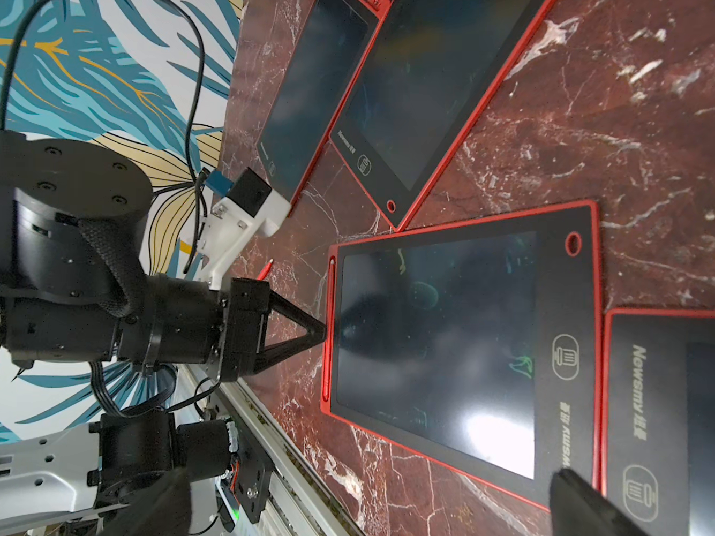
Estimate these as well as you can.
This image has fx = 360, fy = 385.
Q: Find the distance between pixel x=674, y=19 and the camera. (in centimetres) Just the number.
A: 15.9
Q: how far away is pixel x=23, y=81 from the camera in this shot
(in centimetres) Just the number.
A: 52.2
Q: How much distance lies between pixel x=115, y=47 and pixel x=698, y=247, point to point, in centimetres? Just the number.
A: 73.7
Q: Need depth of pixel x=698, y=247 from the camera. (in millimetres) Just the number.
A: 144
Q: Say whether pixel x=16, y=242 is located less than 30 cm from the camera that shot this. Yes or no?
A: yes
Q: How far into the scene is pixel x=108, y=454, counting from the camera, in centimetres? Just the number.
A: 35.5
